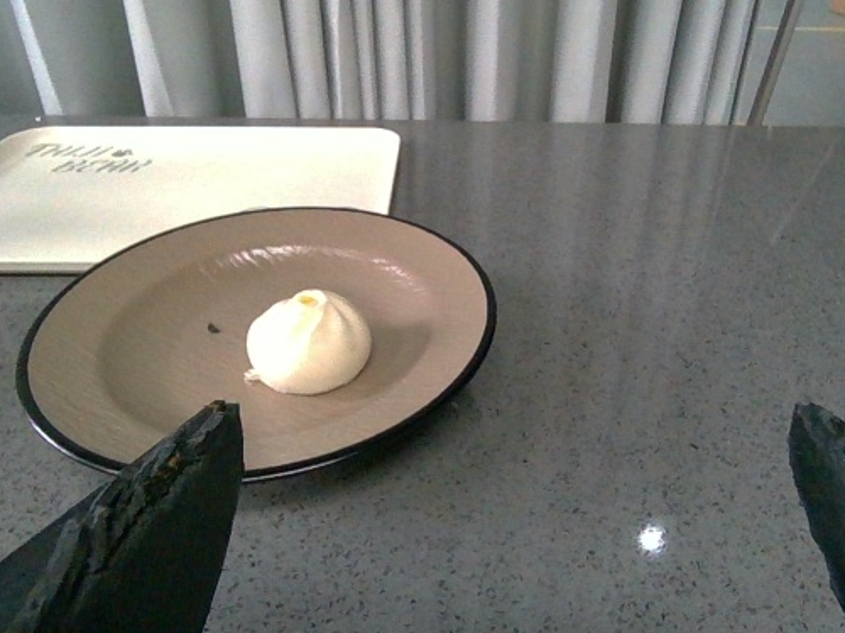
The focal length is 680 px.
**For alignment with the plate near (139,340), what lateral step should the arm take? Use inches.**
6.5 inches to the left

**Camera-to-plate near (139,340) range? Use inches.**
approximately 13.4 inches

